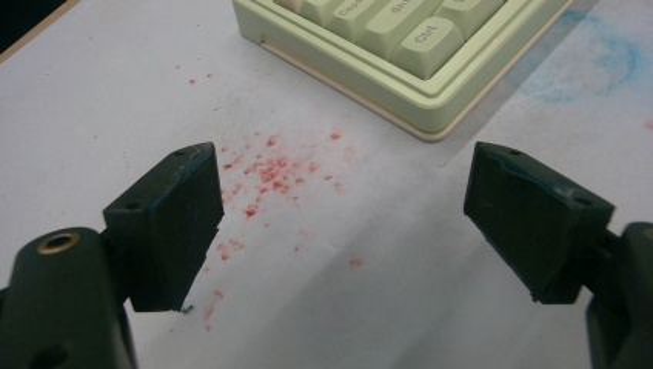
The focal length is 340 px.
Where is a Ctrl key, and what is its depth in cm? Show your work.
Pixel: (431, 43)
Edges: (406, 70), (453, 23)
Apparent size = sqrt((453 - 406)**2 + (70 - 23)**2) = 66 px
Physical size ~ 2.3 cm
Depth = focal length * physical size / apparent size = 340 * 2.3 / 66 = 11.8 cm
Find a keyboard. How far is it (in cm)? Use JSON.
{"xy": [413, 56], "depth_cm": 12.1}
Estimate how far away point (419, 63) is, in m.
0.121
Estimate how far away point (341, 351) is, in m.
0.109
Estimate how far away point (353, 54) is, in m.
0.138
